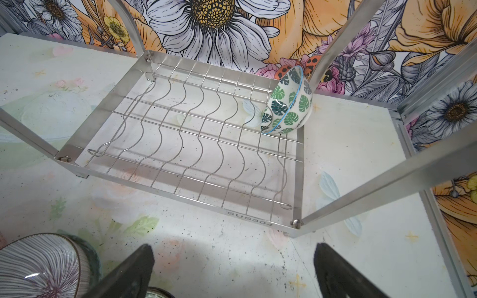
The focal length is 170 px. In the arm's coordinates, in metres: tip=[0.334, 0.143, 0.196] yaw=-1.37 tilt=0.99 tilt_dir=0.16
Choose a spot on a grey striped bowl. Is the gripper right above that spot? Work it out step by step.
Grey striped bowl: at (43, 262)
Spot straight below the gripper: (224, 257)
Gap right in the image ≈ -0.218 m
Gap up in the image ≈ -0.003 m
Image right, in the arm's axes = (cos(yaw), sin(yaw)) = (cos(-1.37), sin(-1.37)) = (0.199, -0.980)
Image up, in the arm's axes = (-sin(yaw), cos(yaw)) = (0.980, 0.199)
Move = gap right × image right + gap up × image up = -0.218 × (0.199, -0.980) + (-0.003) × (0.980, 0.199) = (-0.046, 0.213) m
Goal = tip + move = (0.334, 0.143) + (-0.046, 0.213) = (0.288, 0.356) m
Length of the move = √((-0.046)² + 0.213²) = 0.218 m
Lined up (within 0.02 m)? 0.218 ≥ 0.02, so no
